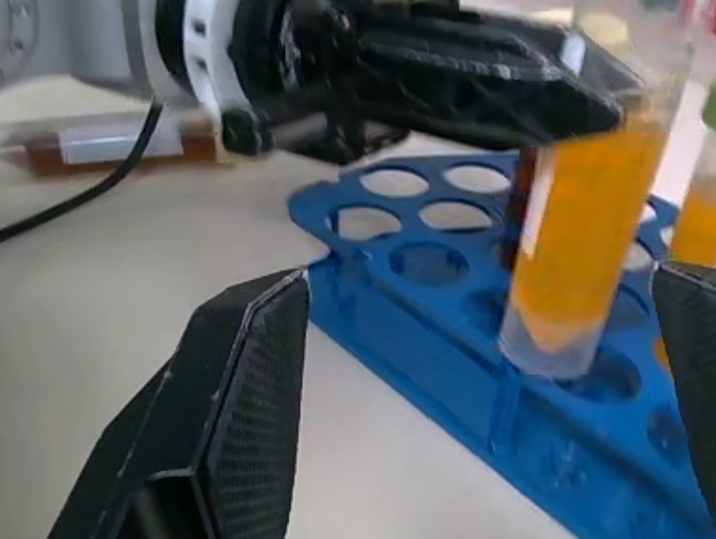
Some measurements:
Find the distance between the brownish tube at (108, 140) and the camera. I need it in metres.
0.366
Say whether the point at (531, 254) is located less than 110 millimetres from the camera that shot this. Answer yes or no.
no
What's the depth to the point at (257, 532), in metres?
0.076
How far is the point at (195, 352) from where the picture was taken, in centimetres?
7.8
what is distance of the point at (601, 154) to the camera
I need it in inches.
6.7
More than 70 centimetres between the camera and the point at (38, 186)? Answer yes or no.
no
